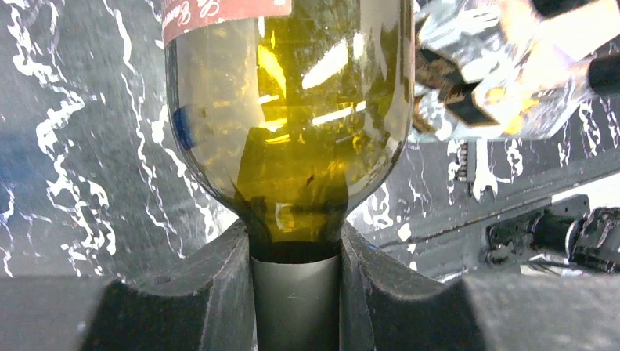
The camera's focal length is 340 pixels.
**Is the spot at column 93, row 40 out past 70 cm from the camera?**
nope

**camera to the spot at column 607, row 16 distance pls
I need it in centimeters.**
53.2 cm

**please estimate depth for the spot at column 529, row 205
I need it in centimeters.**
52.8 cm

**Order the spot at column 426, row 182 and the spot at column 487, row 70 by distance to the camera: which is closest?**
the spot at column 487, row 70

**Let me know the depth of the spot at column 358, row 310. I need it in centimeters.**
7.7 cm

